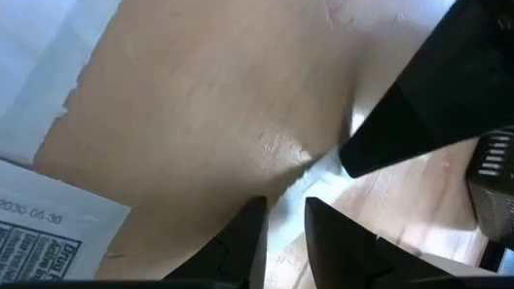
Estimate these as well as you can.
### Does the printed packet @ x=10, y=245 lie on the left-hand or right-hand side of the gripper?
left

